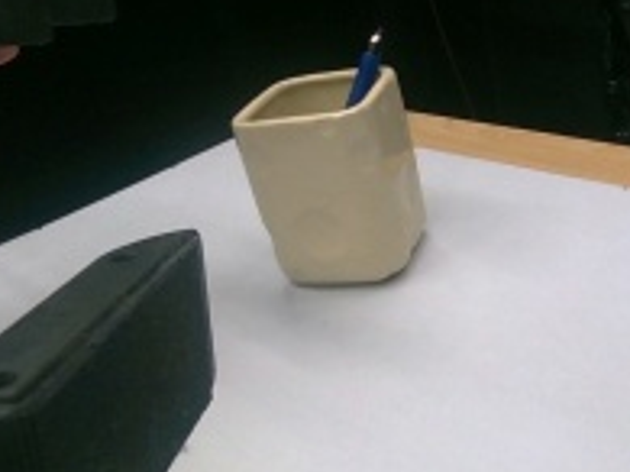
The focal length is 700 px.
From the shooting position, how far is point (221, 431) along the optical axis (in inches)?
13.44

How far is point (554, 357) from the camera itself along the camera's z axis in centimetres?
32.2

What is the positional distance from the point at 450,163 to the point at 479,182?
2.01 inches

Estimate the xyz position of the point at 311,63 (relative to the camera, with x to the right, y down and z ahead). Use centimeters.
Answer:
(-0.2, -36.9, 151.1)

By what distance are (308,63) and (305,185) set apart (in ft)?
3.82

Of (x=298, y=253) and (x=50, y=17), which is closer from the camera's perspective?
(x=50, y=17)

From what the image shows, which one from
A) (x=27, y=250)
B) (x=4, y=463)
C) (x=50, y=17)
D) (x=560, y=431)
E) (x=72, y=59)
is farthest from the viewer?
(x=72, y=59)

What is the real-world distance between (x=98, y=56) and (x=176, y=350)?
3.944 ft

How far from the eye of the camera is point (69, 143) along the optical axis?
1.20m

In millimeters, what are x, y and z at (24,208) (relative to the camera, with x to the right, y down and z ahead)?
(-437, -44, 1169)

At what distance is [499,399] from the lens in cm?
30.8

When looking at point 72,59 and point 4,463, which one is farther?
point 72,59

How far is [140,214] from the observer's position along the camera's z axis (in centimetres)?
60.8

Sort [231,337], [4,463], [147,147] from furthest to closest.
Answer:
1. [147,147]
2. [231,337]
3. [4,463]

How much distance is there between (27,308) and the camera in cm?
50.2

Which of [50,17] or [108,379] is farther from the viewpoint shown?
[50,17]

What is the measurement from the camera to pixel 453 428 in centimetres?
30.1

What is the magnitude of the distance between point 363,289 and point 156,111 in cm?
95.6

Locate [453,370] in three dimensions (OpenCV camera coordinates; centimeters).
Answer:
(6.7, 6.5, 33.4)

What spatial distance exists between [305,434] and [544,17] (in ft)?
4.63

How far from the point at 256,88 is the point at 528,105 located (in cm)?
63.6

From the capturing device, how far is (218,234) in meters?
0.54

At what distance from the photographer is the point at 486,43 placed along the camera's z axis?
5.075ft
